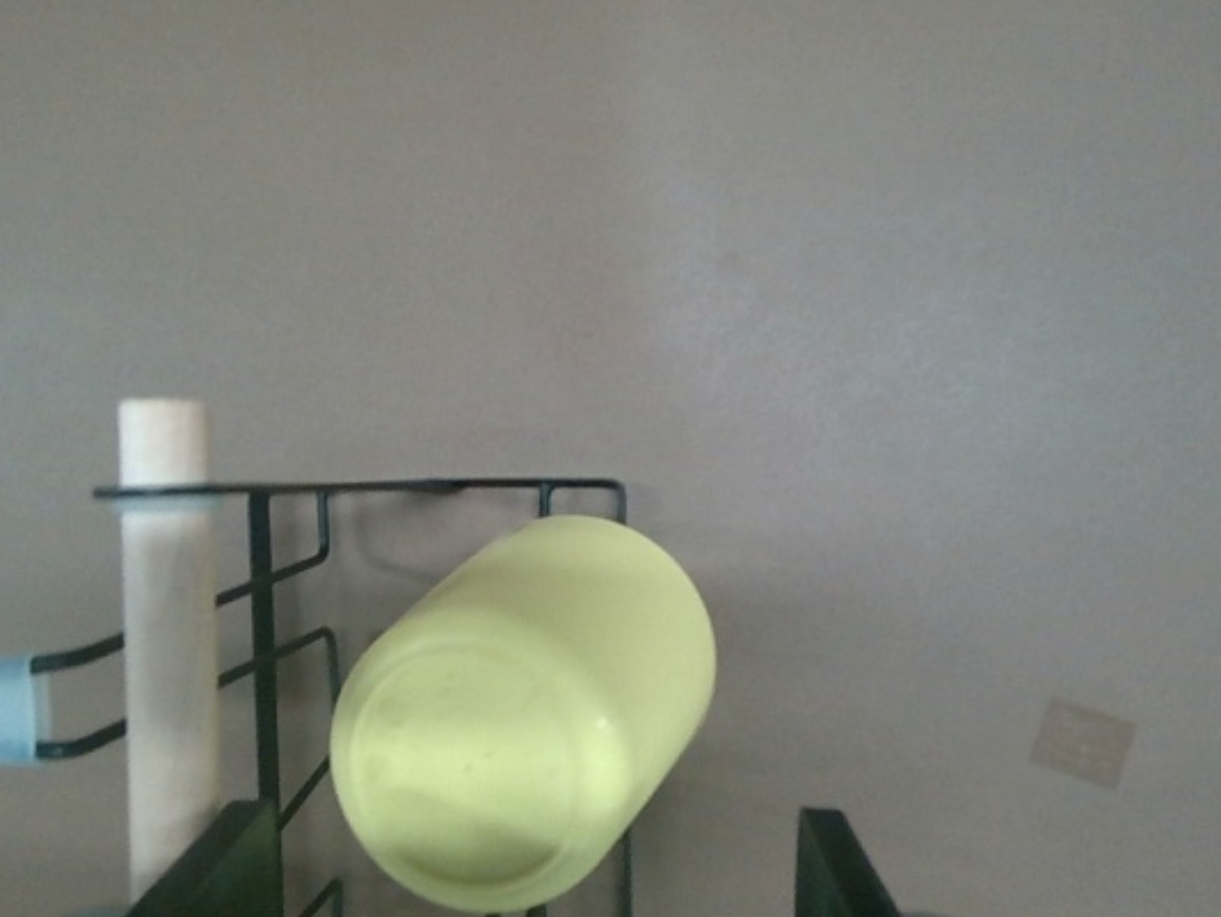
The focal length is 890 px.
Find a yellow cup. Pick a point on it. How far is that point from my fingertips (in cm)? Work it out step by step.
Where the fingertips would meet: pixel (544, 826), depth: about 16.4 cm
Yellow cup: pixel (513, 719), depth: about 14.0 cm
Ahead = object depth - fingertip depth = 14.0 - 16.4 = -2.4 cm
Right of the fingertips: about -0.3 cm
Down from the fingertips: about -2.6 cm
Distance = sqrt(ahead^2 + right^2 + down^2) = sqrt((-2.4)^2 + (-0.3)^2 + (-2.6)^2) = 3.6 cm
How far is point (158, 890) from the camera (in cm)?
11.9
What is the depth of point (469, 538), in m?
0.311
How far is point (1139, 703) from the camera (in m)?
0.290
